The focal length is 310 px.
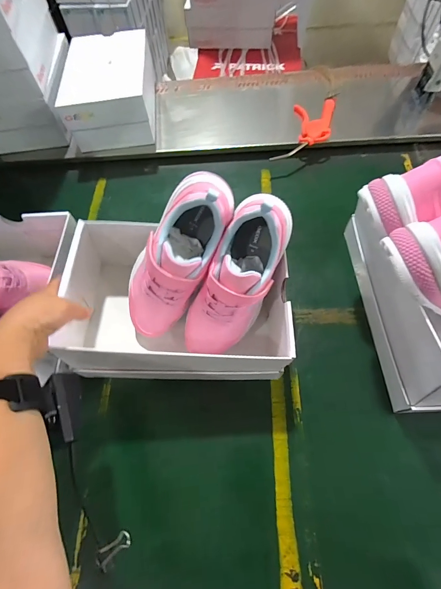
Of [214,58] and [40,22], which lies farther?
[214,58]

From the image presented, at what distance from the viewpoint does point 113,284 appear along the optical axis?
0.532 m

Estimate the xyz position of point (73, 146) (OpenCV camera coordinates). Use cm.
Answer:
(-32.3, -32.6, 68.7)

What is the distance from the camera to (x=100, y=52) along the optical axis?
68.8cm

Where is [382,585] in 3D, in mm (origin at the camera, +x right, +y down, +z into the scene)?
(186, 334, 358)

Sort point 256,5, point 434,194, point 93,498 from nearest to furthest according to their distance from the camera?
point 434,194, point 93,498, point 256,5

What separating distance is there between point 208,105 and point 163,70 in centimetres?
172.9

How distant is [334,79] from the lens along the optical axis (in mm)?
740

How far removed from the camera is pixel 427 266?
0.315 metres

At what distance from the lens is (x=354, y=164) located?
0.695m

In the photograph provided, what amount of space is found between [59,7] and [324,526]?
2.219 metres

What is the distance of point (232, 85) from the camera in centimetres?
78.2

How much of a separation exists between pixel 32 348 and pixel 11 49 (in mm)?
550

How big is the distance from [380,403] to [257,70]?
1.119m

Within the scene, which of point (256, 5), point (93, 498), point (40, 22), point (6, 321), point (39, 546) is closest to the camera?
point (39, 546)

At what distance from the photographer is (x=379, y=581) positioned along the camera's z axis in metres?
0.360

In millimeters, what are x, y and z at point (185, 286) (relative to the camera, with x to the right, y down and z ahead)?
(-42, -9, 377)

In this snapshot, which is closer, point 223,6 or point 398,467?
point 398,467

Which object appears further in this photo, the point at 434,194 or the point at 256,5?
the point at 256,5

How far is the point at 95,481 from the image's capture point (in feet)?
1.361

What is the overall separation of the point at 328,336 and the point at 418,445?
0.181m

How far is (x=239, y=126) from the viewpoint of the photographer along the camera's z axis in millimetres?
830

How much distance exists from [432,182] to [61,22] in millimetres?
2032
